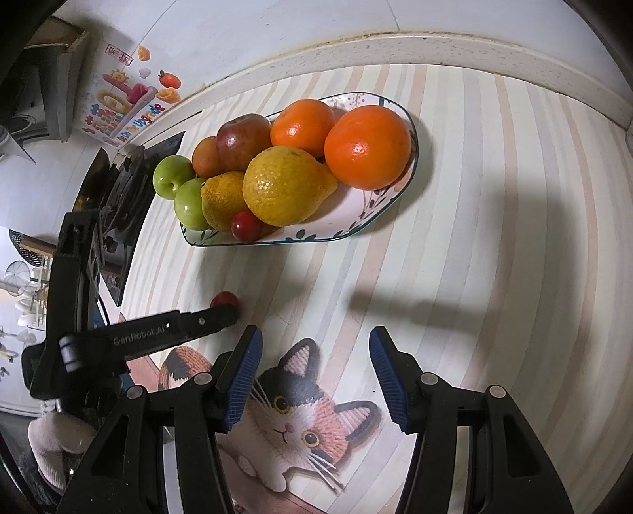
Input: What is the true 3D distance from pixel (267,95) to pixel (478,127), in cm?
Output: 28.9 cm
Input: Roughly how much farther back than pixel (347,441) is pixel (429,112), in cm?
Output: 2.7 cm
Input: What's the z-distance of pixel (267,95) from the camera, in cm?
Output: 29.2 cm
Input: Between pixel (122,277) and pixel (403,186), how far is it, in cm?
Output: 51.0 cm
Input: For this image, determine the depth of pixel (403,186). Report lengths in cm.
Output: 14.1 cm
Input: checking depth order, pixel (205,266) or pixel (122,277) nearer the camera?
Output: pixel (205,266)
Input: How much is the distance from pixel (347,441) to pixel (429,112), in cm?
Output: 28.1 cm
Input: What is the depth value of pixel (478,127), in cm?
Output: 14.7 cm
